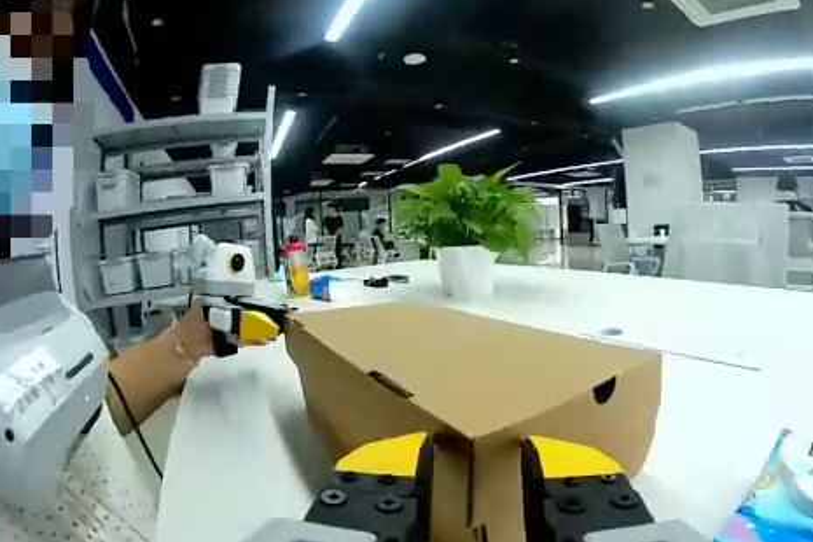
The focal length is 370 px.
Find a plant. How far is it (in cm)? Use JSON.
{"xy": [458, 208], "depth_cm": 85.4}
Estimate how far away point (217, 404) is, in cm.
32.8
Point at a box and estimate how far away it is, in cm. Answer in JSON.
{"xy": [513, 380], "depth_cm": 15.1}
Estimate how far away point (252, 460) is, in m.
0.238
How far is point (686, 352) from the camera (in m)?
0.416
